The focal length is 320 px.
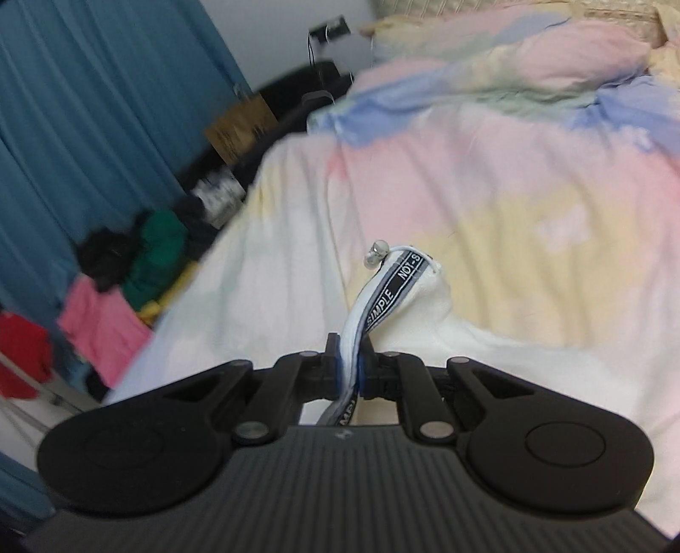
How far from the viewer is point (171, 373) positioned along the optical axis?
0.298m

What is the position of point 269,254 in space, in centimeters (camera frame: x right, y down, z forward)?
(-9.4, -1.7, 38.4)

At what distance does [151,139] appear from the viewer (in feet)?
3.456

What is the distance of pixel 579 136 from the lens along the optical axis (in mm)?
315

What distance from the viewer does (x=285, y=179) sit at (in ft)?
1.613

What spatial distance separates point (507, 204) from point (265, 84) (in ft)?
4.479

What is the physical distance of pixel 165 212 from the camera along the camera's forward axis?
0.815 metres

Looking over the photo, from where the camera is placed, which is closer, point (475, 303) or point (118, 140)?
point (475, 303)

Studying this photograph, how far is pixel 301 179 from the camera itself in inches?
18.52

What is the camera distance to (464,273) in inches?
10.76

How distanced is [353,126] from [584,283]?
0.471 m

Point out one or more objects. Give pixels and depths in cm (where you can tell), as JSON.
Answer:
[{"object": "bed cover", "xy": [488, 191], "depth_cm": 32.2}, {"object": "black-and-white printed drawstring band", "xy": [389, 293]}, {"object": "white garment", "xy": [419, 302]}]

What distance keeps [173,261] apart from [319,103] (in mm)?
626

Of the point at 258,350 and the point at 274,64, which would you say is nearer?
the point at 258,350

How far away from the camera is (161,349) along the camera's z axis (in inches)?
13.00

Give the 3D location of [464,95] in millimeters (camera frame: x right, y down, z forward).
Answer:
(219, -314, 488)

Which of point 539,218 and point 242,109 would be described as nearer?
point 539,218

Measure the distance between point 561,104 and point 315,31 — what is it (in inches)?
40.64
